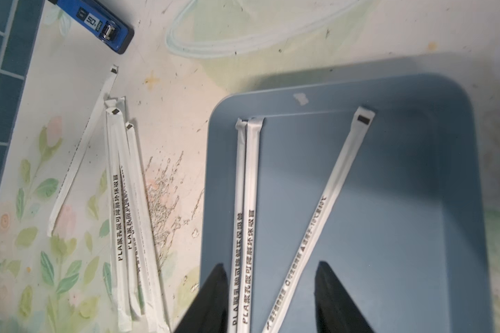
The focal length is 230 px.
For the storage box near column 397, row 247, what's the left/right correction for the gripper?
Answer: Right by 0.10 m
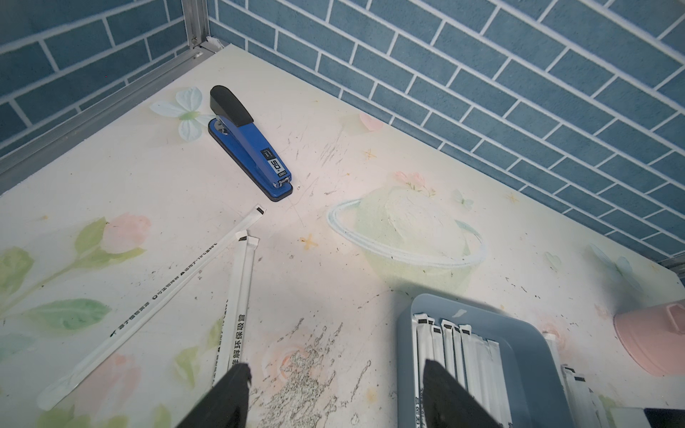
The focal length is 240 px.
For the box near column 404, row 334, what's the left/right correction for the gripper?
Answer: Right by 0.08 m
